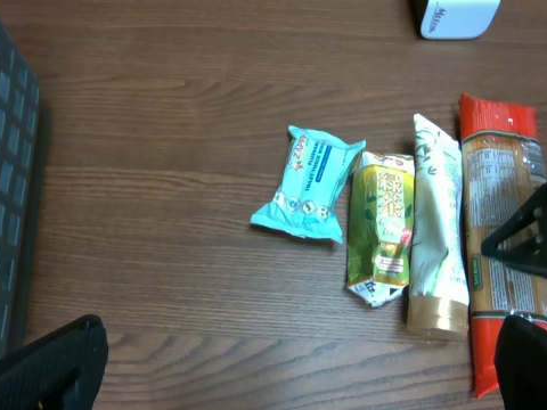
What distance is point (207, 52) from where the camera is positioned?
46.2cm

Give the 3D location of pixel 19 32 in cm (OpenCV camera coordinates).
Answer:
(-31.6, -21.6, 47.8)

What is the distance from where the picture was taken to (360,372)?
0.311m

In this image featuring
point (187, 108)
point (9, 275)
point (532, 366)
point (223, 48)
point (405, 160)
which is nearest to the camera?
point (532, 366)

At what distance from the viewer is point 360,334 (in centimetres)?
32.4

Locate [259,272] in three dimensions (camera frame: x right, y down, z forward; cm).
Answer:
(-1.3, 6.3, 34.8)

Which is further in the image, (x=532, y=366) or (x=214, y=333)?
(x=214, y=333)

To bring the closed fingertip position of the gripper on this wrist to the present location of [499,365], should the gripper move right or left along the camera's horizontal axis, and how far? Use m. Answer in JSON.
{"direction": "right", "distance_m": 0.048}

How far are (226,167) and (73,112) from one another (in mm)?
189

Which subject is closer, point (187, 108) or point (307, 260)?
point (307, 260)

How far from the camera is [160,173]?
0.393m

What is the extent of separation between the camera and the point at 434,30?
0.454 m

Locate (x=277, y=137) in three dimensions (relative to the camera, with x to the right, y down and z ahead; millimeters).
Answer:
(5, -75, 409)

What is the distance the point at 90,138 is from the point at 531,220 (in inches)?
16.87

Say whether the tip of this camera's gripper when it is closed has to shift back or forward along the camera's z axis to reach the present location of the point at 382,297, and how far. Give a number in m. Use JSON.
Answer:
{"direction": "forward", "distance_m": 0.214}

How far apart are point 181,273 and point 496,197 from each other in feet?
0.999

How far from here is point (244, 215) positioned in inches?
14.64

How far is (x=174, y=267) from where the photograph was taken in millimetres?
352

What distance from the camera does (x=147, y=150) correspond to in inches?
15.92

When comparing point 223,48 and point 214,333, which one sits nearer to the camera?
point 214,333

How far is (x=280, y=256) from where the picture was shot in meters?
0.354

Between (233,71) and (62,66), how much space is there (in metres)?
0.204

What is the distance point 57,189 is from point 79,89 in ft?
0.426

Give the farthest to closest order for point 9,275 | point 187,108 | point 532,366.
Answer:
point 187,108 > point 9,275 > point 532,366

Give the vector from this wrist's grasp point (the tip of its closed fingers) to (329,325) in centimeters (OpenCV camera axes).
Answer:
(4.6, 7.3, 23.2)

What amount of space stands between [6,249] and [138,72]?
250 mm

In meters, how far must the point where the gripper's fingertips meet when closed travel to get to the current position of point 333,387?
0.248
